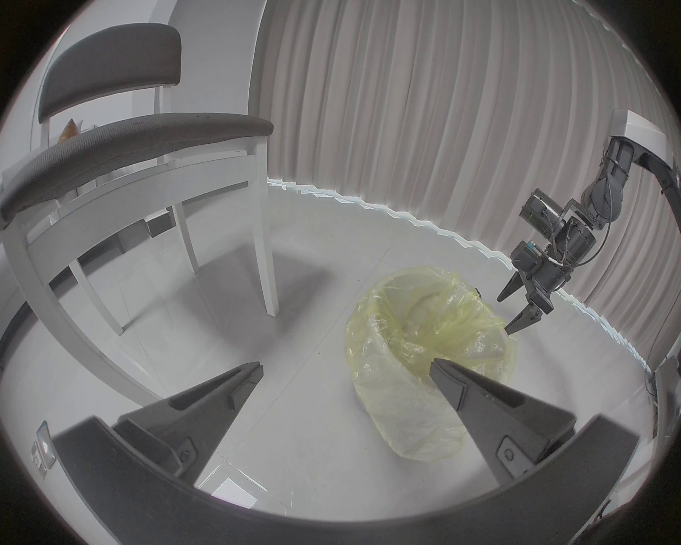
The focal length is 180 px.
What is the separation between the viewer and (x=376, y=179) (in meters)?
1.261

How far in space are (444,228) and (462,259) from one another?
351mm

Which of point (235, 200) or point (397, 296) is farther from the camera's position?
point (235, 200)

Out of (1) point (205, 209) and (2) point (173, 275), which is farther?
(1) point (205, 209)

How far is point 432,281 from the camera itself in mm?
318

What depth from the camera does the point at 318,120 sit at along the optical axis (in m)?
1.227

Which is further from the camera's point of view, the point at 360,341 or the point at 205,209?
the point at 205,209

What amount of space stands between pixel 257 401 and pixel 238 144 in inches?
17.68

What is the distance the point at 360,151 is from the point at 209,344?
146.1cm

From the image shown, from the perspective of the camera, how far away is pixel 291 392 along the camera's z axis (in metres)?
0.332

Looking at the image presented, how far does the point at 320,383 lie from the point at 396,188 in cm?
130.1

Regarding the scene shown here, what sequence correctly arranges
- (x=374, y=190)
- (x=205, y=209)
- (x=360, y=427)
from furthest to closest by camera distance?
(x=374, y=190)
(x=205, y=209)
(x=360, y=427)

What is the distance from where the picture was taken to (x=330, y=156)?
4.388 feet

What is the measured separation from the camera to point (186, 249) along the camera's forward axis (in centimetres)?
49.5

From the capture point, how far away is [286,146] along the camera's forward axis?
1.405 meters

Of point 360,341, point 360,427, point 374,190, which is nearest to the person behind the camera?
point 360,341

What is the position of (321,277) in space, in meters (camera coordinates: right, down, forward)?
(-0.067, 0.013, 0.642)

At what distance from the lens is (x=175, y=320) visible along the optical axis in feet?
1.313

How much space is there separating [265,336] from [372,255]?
0.558 metres

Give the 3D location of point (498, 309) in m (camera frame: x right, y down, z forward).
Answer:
(0.674, 0.153, 0.634)

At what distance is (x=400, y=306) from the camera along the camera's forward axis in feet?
0.997

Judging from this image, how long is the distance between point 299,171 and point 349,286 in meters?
1.346

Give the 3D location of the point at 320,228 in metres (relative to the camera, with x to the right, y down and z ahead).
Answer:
(-0.109, -0.238, 0.955)
